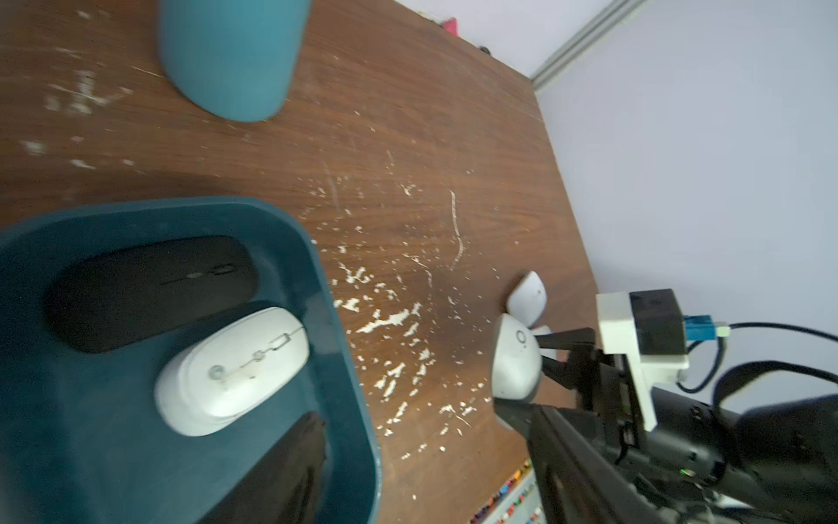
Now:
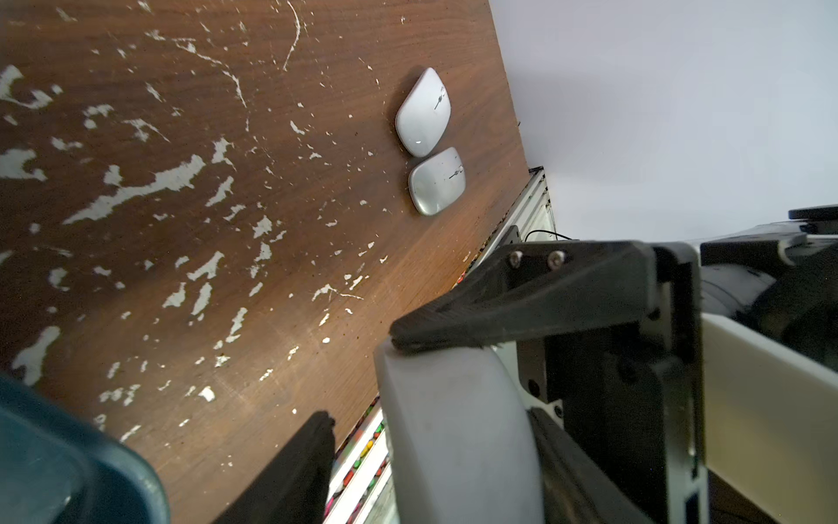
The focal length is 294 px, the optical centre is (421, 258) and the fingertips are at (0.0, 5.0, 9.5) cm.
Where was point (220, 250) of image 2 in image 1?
[403, 362]
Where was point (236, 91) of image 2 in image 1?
[428, 279]
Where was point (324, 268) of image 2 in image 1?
[450, 392]
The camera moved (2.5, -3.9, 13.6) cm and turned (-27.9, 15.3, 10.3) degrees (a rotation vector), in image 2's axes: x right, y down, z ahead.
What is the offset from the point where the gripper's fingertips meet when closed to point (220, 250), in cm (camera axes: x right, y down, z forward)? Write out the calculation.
Match in image 1: (403, 362)
Lens distortion: small
With the camera's turn undone = (403, 362) rotated by (27.9, -15.3, -10.3) degrees = (329, 225)
Disparity in x = 329 - 220 = 109 px
Pixels from centre = 329 - 421 = -92 px
Depth = (focal length * move right - pixels from centre * move ahead) / disparity = (294 * 2.5 - (-92) * 13.6) / 109 = (735 - (-1251.2)) / 109 = 1986.2 / 109 = 18.2 cm
Right of the camera = (x - centre x) * depth / focal length = (220 - 421) * 18.2 / 294 = -12.4 cm
Down from the camera = (y - centre y) * depth / focal length = (250 - 258) * 18.2 / 294 = -0.5 cm
Offset = (right, down, depth) - fingertips = (-12.4, -0.5, 18.2) - (0.0, 5.0, 9.5) = (-12.4, -5.5, 8.7) cm
Would the fingertips close on that exact spot? no
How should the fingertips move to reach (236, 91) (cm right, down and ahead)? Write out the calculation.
Match in image 1: (428, 279)
Lens distortion: small
With the camera's turn undone = (428, 279) rotated by (27.9, -15.3, -10.3) degrees = (334, 132)
Disparity in x = 334 - 236 = 98 px
Pixels from centre = 334 - 421 = -87 px
Depth = (focal length * move right - pixels from centre * move ahead) / disparity = (294 * 2.5 - (-87) * 13.6) / 98 = (735 - (-1183.2)) / 98 = 1918.2 / 98 = 19.6 cm
Right of the camera ~ -12.4 cm
Down from the camera ~ -10.4 cm
Offset = (right, down, depth) - fingertips = (-12.4, -10.4, 19.6) - (0.0, 5.0, 9.5) = (-12.4, -15.4, 10.1) cm
Would the fingertips close on that exact spot? no
